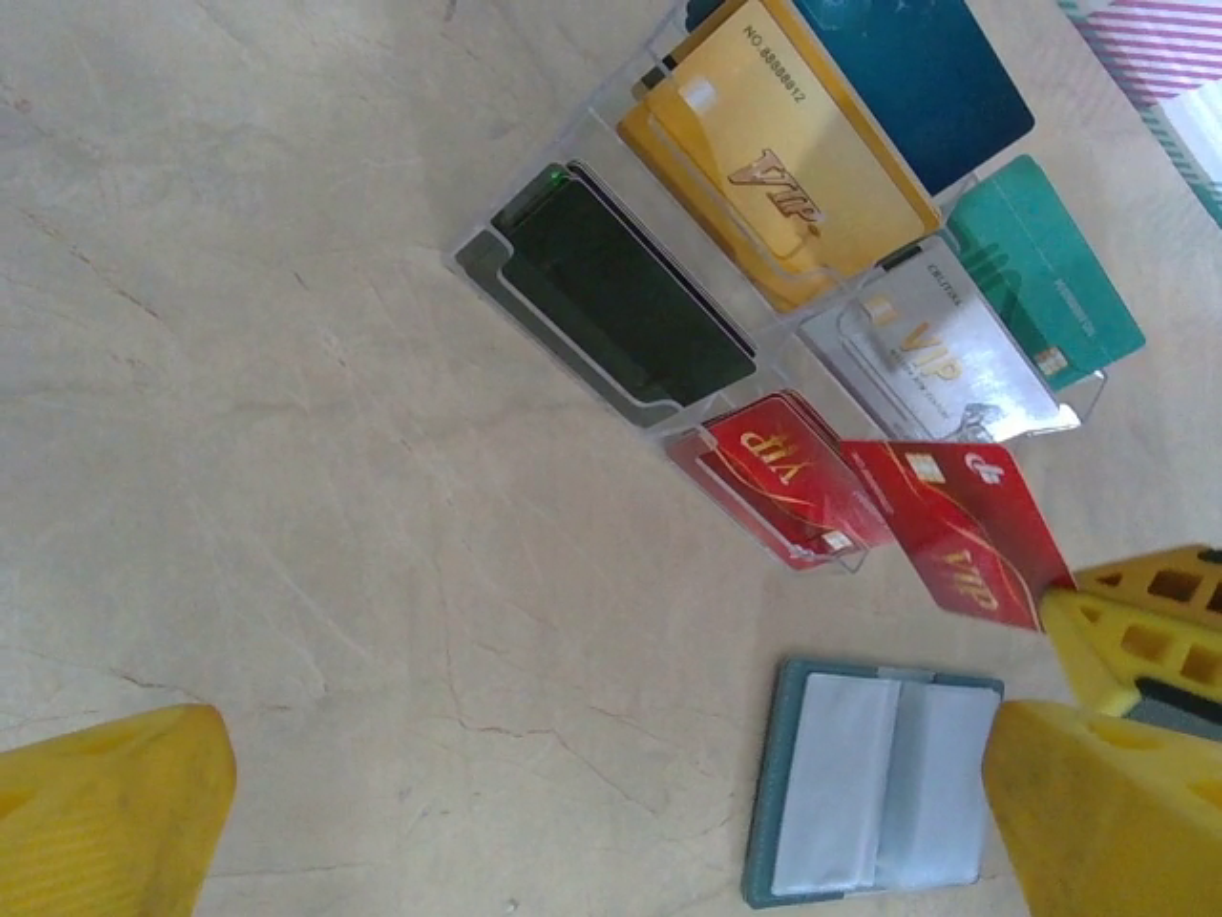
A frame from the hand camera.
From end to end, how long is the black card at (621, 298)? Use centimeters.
About 9.1cm.

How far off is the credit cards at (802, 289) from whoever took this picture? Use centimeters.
Close to 24.9cm.

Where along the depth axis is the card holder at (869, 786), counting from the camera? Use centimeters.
Close to 33.7cm.

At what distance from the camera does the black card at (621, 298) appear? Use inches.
9.4in or so.

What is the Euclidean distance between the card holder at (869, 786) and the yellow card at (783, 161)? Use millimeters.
Around 271mm, point to point.

